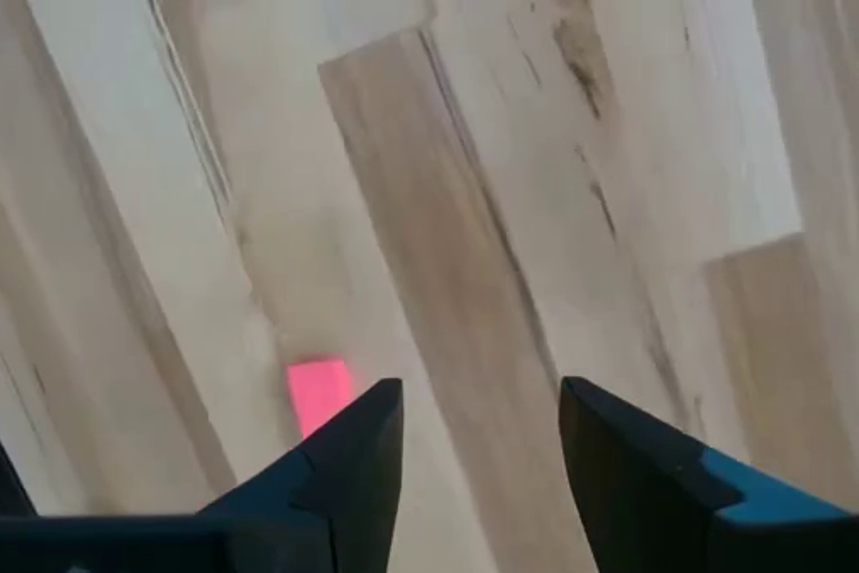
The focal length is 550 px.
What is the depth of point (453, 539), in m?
0.210
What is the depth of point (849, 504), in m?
0.190
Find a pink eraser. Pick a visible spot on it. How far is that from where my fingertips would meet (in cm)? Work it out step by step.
Where the fingertips would meet: pixel (490, 400), depth ~ 10.9 cm
Pink eraser: pixel (321, 389), depth ~ 19.8 cm
Forward = object depth - fingertip depth = 19.8 - 10.9 = 8.9 cm
Right of the fingertips ~ -5.2 cm
Down from the fingertips ~ 1.1 cm
Straight-line distance = sqrt(forward**2 + right**2 + down**2) = sqrt(8.9**2 + (-5.2)**2 + 1.1**2) = 10.4 cm
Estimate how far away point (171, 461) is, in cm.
21.7
